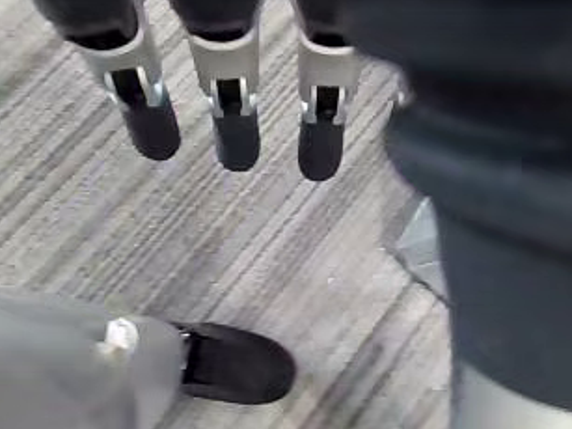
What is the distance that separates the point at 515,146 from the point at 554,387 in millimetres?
31

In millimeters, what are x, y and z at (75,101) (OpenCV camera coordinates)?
(-193, -101, 532)

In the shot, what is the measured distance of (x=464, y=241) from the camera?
6.3cm

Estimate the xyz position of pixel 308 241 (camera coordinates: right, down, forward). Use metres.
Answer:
(0.022, 0.028, 0.561)

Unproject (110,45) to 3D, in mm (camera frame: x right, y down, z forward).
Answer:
(-37, -35, 123)

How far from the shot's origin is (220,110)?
0.606 ft

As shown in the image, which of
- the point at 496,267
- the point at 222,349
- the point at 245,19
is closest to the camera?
the point at 496,267

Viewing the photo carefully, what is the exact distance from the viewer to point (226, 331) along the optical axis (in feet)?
1.676

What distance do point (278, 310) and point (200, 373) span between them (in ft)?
0.335

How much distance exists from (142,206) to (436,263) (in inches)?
10.96

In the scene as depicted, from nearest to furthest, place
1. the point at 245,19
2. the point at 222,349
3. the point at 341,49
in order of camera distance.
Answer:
the point at 245,19 → the point at 341,49 → the point at 222,349

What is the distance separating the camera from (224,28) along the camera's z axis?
123mm

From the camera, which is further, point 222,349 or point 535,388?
point 222,349

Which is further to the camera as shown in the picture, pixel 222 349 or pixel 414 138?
pixel 222 349

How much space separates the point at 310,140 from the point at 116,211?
0.371 meters

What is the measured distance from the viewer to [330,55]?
0.564 feet

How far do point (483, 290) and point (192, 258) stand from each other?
1.584 feet

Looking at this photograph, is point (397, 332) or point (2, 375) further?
point (397, 332)

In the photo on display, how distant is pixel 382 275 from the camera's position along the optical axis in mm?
573

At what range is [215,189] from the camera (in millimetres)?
548

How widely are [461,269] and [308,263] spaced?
494mm

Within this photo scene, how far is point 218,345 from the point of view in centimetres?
49.2

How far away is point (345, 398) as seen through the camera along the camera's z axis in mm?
542
